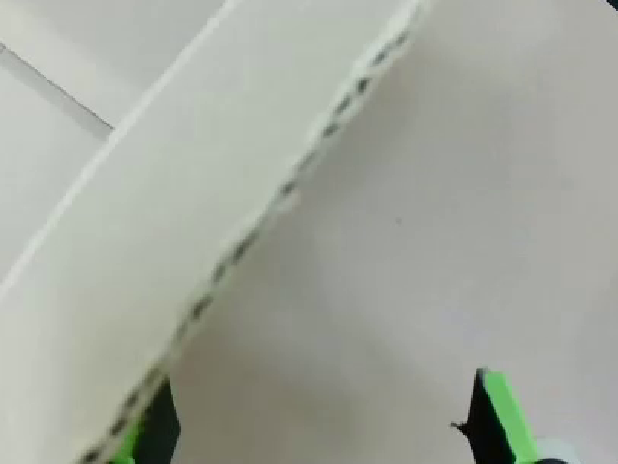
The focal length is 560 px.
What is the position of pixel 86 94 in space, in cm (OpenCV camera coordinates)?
(-10.8, -6.8, 25.2)

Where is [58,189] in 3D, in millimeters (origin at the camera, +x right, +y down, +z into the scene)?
(-117, -20, 243)

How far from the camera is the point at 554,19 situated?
0.280 meters

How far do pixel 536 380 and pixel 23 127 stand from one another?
0.911 feet

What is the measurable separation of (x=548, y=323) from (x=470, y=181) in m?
0.078

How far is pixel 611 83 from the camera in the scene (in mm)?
275

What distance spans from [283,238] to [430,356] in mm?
85

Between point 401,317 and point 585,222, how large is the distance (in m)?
0.108

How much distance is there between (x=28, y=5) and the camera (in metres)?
0.261

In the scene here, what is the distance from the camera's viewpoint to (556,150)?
0.265 metres

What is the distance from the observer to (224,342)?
237 mm

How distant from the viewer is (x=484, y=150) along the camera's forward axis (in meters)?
0.262

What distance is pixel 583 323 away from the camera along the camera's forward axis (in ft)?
0.820

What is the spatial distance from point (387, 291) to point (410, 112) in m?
0.087

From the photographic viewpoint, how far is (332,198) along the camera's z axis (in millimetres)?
252

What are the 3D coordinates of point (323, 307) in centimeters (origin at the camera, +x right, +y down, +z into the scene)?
(0.7, 3.3, 24.3)

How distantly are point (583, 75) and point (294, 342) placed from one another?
21.0cm

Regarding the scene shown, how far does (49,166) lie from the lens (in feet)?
0.804
